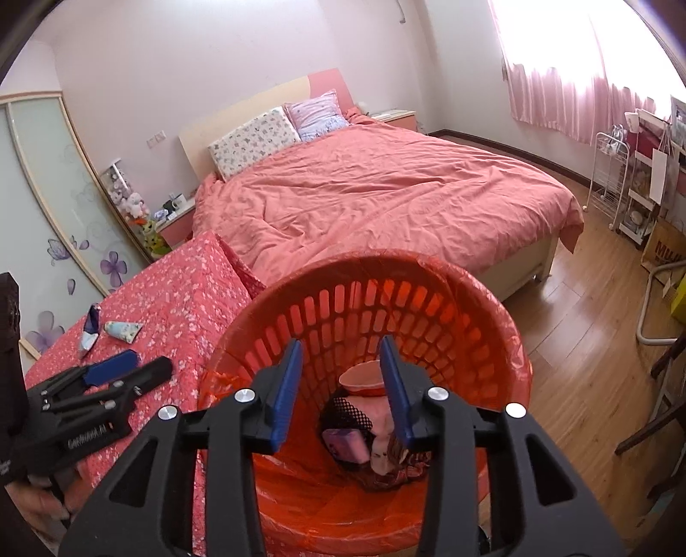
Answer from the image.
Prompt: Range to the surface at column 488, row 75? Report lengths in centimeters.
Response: ~157.9 cm

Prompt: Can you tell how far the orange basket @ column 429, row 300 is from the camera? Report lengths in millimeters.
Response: ~266 mm

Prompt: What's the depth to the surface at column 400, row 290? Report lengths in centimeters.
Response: ~28.4 cm

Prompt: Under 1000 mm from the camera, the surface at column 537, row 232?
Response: yep

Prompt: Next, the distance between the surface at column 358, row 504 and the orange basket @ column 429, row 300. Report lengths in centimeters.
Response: ~25.0 cm

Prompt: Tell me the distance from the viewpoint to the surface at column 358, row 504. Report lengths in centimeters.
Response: ~21.8 cm

